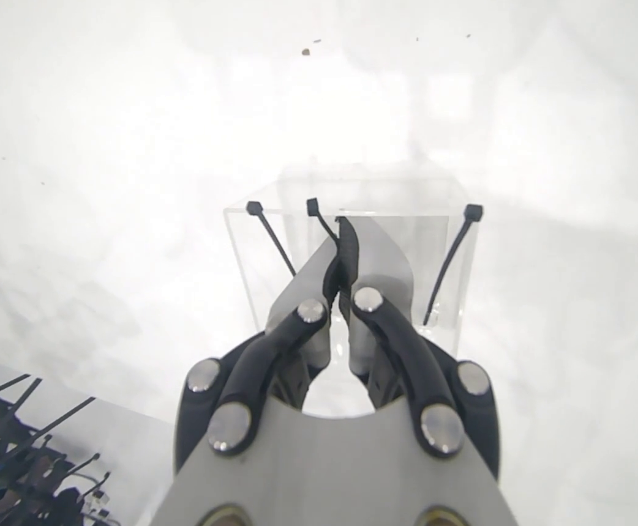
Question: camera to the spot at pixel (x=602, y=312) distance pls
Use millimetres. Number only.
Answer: 125

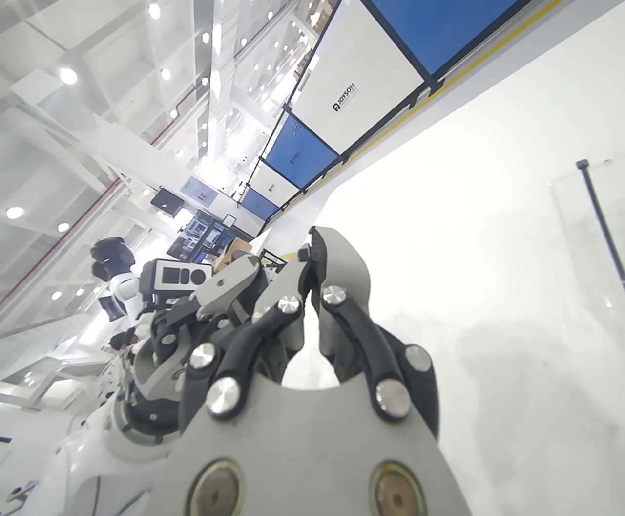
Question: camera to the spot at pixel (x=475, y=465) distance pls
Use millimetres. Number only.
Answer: 131

